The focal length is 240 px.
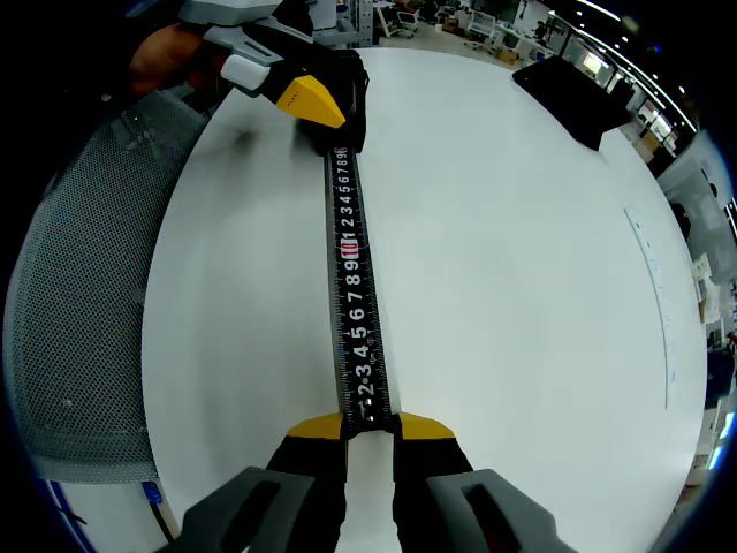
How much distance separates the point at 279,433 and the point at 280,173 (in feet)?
0.637

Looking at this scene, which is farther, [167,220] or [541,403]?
[167,220]

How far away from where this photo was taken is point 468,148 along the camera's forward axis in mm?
188

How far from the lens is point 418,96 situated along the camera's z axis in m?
0.211

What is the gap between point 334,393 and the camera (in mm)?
132

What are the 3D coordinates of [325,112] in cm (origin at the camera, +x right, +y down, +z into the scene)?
(-3.2, -12.6, 13.5)

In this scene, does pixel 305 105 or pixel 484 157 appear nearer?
pixel 305 105

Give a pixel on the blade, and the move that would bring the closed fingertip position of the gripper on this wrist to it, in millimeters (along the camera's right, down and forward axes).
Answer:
(351, 289), offset (-14, -63, 2)

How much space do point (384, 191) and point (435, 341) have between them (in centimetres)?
11.2

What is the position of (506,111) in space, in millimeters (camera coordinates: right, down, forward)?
(175, -235, 216)

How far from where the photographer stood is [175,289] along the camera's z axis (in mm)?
147

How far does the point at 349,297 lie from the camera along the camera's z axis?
12.6cm

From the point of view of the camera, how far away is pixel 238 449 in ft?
0.386

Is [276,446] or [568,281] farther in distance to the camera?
[568,281]

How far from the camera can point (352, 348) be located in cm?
11.7

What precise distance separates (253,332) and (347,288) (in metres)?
0.069

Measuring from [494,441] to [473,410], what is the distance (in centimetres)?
3.0

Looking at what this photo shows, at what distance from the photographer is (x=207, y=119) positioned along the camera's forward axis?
23.7 cm
